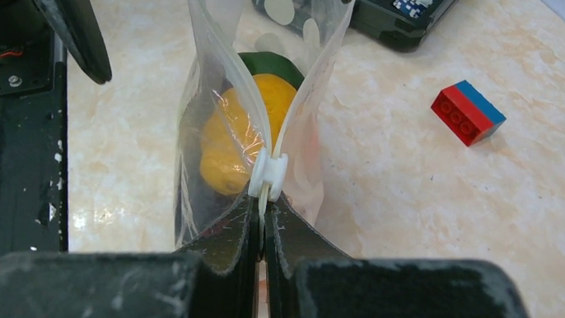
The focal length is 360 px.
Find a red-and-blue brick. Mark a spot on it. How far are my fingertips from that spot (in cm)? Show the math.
Where the fingertips would meet: pixel (263, 187), depth ≈ 14.9 cm
Red-and-blue brick: pixel (468, 113), depth ≈ 38.5 cm
Ahead = object depth - fingertip depth = 38.5 - 14.9 = 23.6 cm
Right of the fingertips ≈ 21.6 cm
Down from the fingertips ≈ -4.8 cm
Distance = sqrt(ahead^2 + right^2 + down^2) = sqrt(23.6^2 + 21.6^2 + (-4.8)^2) = 32.4 cm
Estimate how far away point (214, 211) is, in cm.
20.2
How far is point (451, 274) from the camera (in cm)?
3.3
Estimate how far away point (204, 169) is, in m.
0.204
